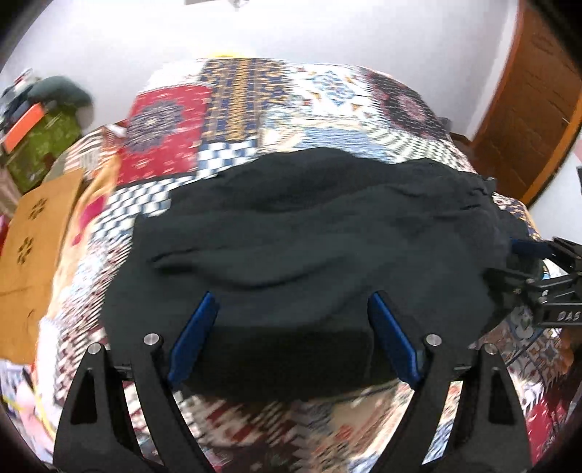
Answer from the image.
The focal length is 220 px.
Prompt: For my depth test, please say which of the surface at (126, 191) and the surface at (180, 64) is the farther object.
A: the surface at (180, 64) B: the surface at (126, 191)
Response: A: the surface at (180, 64)

Prompt: How far is the surface at (272, 106) from where the picture was taken?
A: 0.566 m B: 0.334 m
Response: B: 0.334 m

Prompt: How far is the surface at (216, 72) from where the picture was taken?
A: 1.299 m B: 0.540 m C: 0.837 m D: 0.348 m
Response: D: 0.348 m

Prompt: Is the surface at (381, 138) or is the surface at (337, 363) the farther one from the camera?
A: the surface at (381, 138) B: the surface at (337, 363)
Response: A: the surface at (381, 138)

Prompt: At what distance from the camera does the surface at (140, 87) appear?
A: 1.174 m B: 0.821 m C: 1.678 m D: 0.575 m
Response: B: 0.821 m

Prompt: In the actual world, the surface at (216, 72) is how far from the surface at (140, 87)?
A: 0.570 m B: 0.970 m
Response: B: 0.970 m

